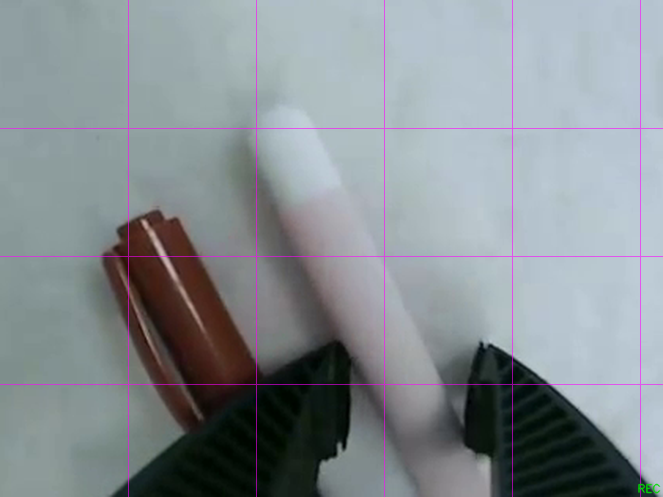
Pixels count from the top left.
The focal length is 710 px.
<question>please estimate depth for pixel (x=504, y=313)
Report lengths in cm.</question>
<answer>13.4 centimetres</answer>
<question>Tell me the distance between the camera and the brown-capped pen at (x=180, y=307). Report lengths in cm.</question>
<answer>13.0 centimetres</answer>
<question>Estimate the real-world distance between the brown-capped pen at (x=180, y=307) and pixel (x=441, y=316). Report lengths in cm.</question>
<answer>4.8 centimetres</answer>
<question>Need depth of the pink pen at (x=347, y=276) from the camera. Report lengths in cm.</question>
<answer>13.0 centimetres</answer>
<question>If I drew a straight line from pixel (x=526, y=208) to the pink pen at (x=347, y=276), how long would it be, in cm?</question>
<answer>3.6 centimetres</answer>
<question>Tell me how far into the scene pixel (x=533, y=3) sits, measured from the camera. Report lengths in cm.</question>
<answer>12.8 centimetres</answer>
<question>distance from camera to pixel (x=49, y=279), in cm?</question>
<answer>13.5 centimetres</answer>
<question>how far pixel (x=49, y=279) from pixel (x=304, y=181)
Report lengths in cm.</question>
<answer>5.0 centimetres</answer>
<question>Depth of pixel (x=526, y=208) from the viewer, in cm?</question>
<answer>13.2 centimetres</answer>
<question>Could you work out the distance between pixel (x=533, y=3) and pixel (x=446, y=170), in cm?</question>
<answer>3.4 centimetres</answer>
